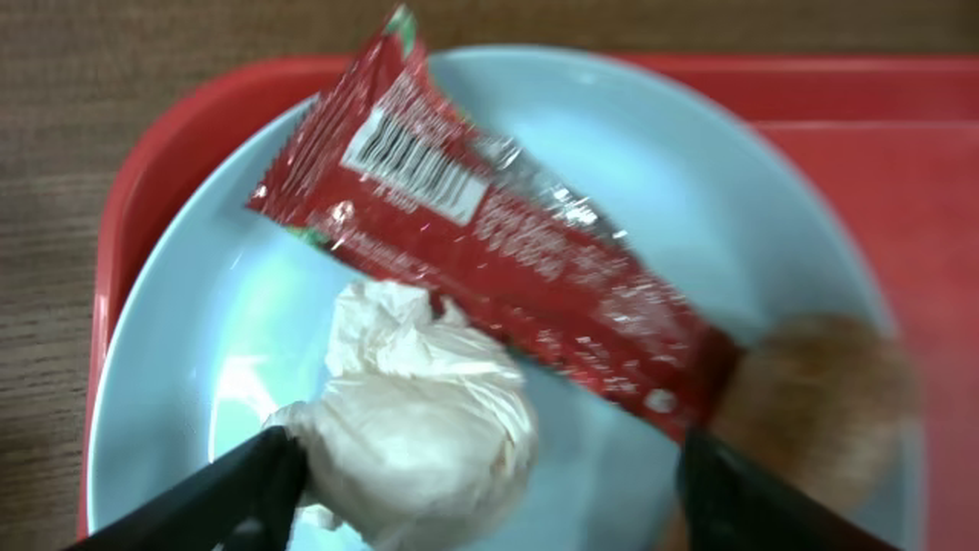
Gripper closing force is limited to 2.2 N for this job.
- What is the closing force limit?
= The closing force limit is 2.2 N.
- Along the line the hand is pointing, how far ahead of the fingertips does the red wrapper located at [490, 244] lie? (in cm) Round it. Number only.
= 4
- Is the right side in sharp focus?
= No, the right side of the photo is blurry.
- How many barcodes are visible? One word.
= One
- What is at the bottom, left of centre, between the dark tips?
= Crumpled white paper or napkin
